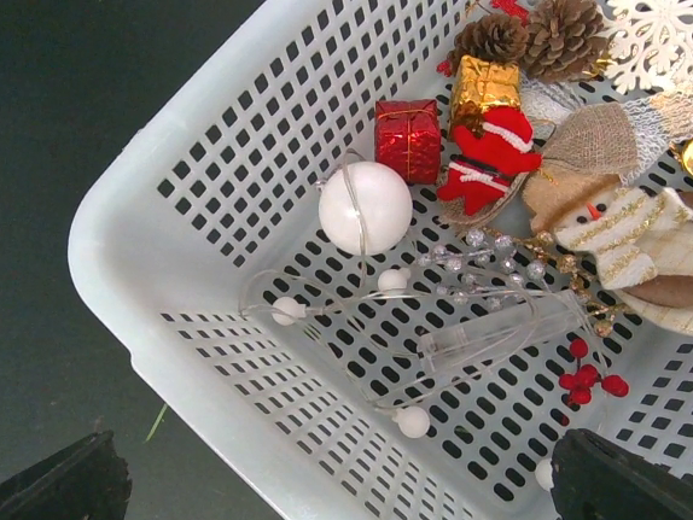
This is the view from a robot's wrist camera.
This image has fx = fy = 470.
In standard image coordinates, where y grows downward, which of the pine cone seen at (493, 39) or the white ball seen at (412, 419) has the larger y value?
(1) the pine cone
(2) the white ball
2
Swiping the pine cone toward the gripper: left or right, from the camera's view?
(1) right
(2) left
2
